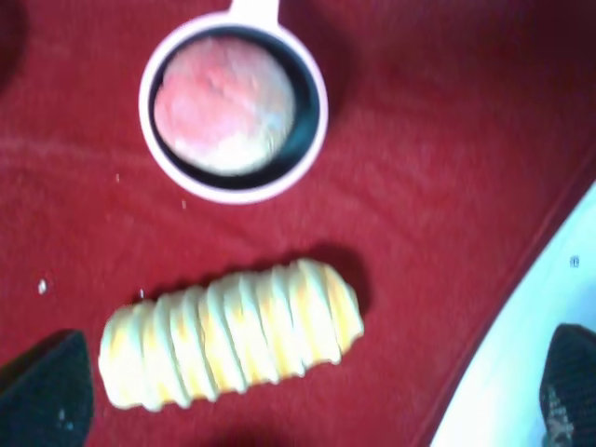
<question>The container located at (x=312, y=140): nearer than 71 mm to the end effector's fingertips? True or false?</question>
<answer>False</answer>
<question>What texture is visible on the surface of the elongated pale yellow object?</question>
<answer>Ridged, with segment-like grooves</answer>
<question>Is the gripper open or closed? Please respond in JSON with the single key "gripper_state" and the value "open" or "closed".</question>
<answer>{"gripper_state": "open"}</answer>
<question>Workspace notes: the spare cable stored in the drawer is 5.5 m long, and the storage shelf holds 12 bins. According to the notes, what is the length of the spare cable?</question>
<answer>5.5 m</answer>
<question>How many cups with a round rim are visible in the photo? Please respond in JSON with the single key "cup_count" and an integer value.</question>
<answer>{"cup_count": 1}</answer>
